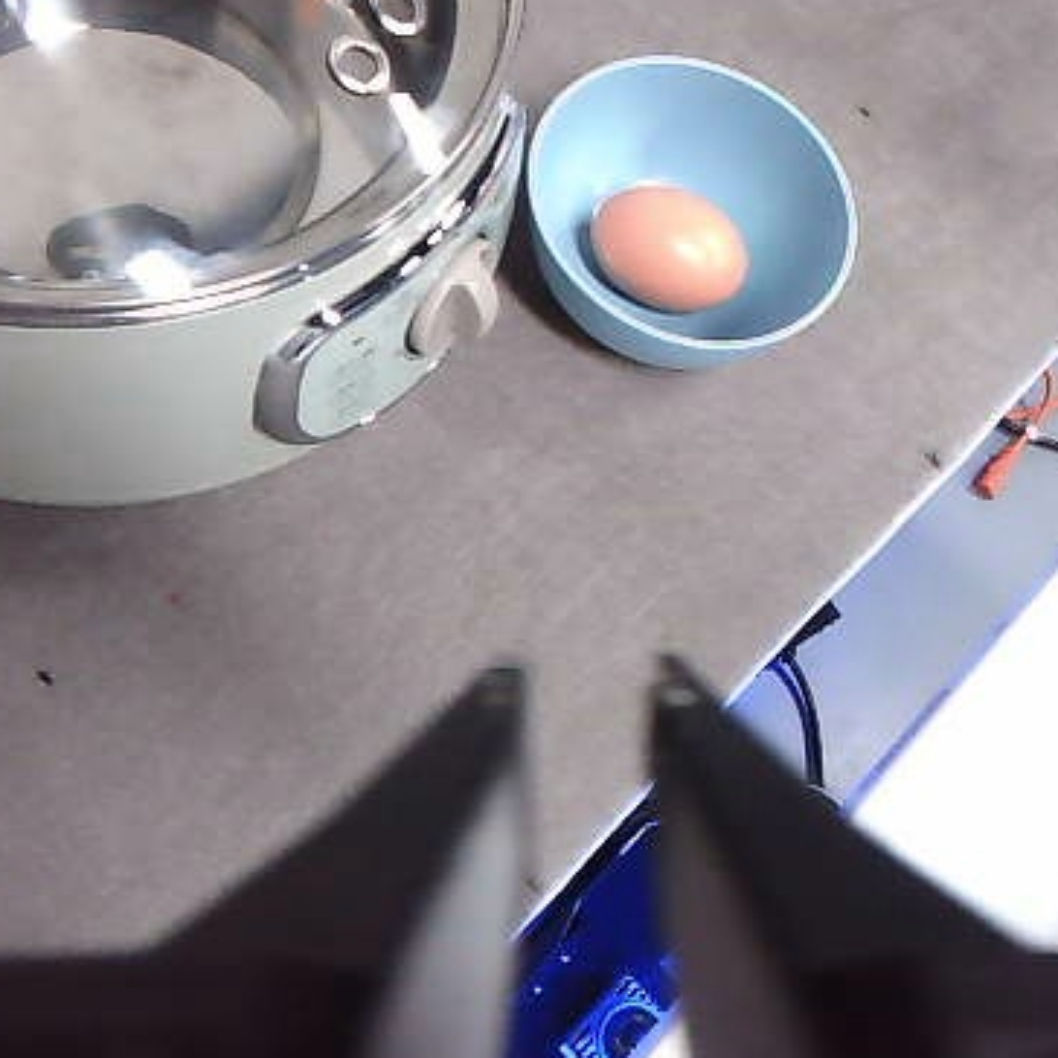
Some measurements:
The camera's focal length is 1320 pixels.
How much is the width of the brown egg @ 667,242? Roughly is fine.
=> The real-world width of the brown egg @ 667,242 is close to 6 cm.
